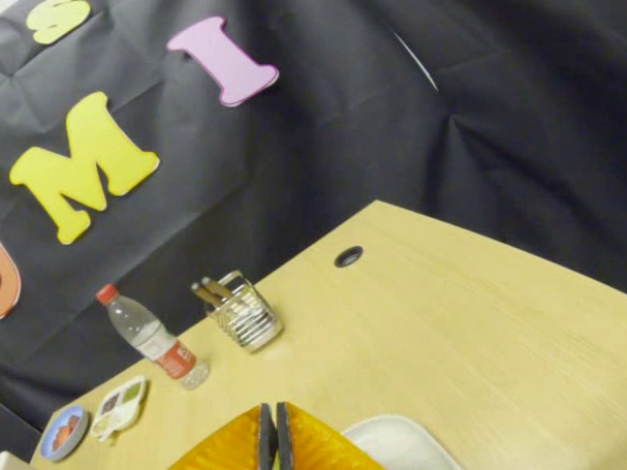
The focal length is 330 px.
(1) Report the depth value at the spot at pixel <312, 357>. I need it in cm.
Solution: 40.7 cm.
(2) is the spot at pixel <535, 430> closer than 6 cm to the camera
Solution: No.
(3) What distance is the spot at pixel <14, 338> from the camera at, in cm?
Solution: 64.0 cm.
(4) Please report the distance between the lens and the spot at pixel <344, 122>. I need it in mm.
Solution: 825 mm.
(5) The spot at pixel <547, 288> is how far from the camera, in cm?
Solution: 28.2 cm.
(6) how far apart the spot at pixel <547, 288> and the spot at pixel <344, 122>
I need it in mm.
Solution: 692 mm.
